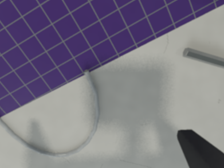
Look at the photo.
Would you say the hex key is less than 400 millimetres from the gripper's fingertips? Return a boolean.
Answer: true
